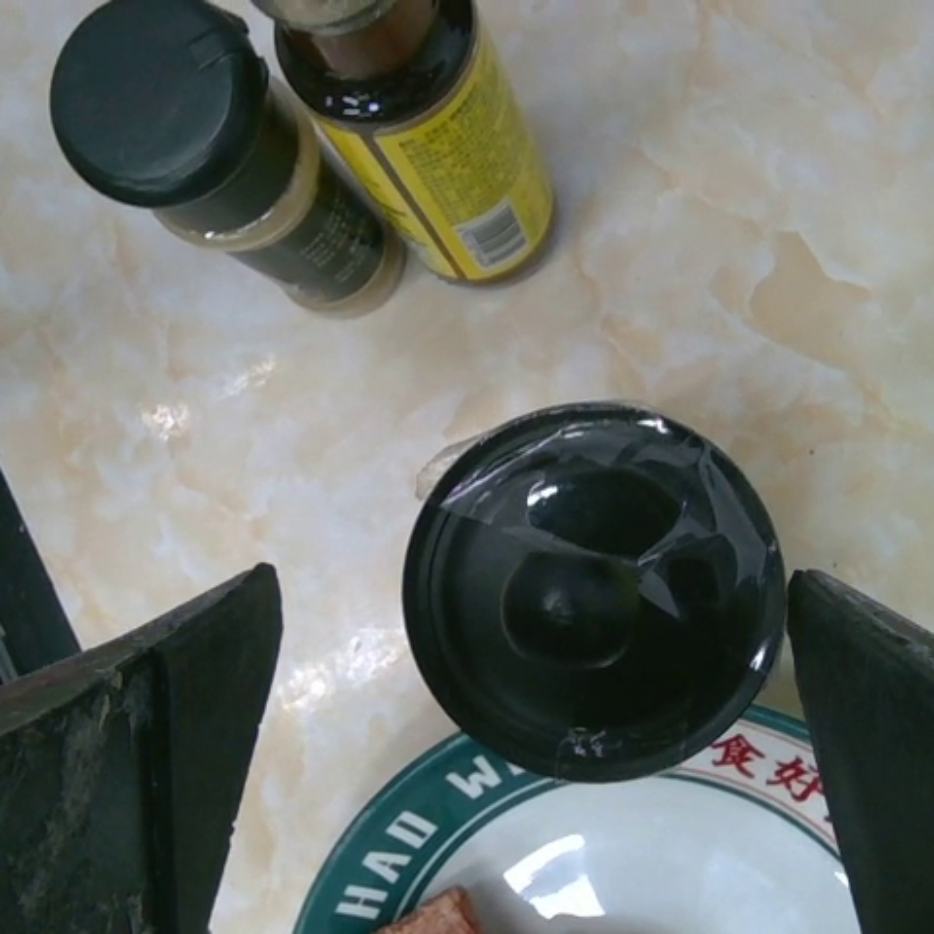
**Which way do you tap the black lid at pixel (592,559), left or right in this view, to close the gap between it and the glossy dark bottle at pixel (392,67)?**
left

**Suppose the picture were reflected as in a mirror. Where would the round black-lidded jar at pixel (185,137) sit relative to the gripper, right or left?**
right

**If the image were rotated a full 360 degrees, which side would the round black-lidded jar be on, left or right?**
left

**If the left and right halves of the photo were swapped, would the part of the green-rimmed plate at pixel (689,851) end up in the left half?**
yes

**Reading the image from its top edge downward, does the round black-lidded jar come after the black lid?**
no

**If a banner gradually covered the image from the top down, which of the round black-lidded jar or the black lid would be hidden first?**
the round black-lidded jar

